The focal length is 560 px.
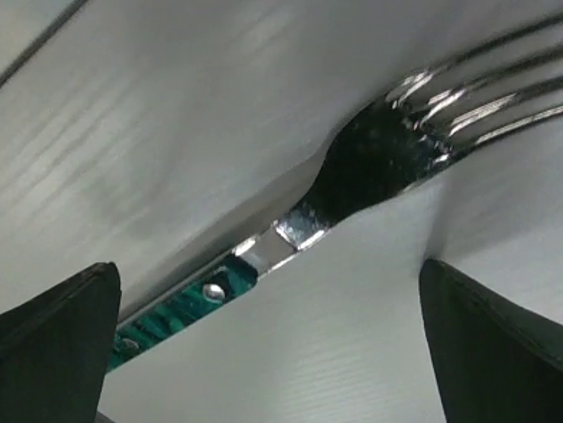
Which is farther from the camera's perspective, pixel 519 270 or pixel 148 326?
pixel 148 326

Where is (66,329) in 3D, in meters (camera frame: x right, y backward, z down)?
(-0.043, -0.112, 0.024)

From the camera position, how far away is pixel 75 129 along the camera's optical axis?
140 mm

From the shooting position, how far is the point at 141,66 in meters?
0.125

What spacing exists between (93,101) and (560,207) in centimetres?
11.3

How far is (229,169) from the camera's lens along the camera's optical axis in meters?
0.140

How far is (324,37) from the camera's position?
11.4cm

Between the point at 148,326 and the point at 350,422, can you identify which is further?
the point at 350,422

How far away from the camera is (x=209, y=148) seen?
0.448ft

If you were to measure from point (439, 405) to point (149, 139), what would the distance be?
0.128m

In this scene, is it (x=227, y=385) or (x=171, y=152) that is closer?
(x=171, y=152)

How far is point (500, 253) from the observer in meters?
0.141

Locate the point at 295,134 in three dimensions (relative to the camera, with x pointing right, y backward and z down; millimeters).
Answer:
(3, -130, -18)

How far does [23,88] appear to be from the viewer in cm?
13.5

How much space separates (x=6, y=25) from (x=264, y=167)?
68mm

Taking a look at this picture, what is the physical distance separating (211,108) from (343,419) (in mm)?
131

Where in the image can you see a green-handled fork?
[401,141]

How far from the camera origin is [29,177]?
154 mm
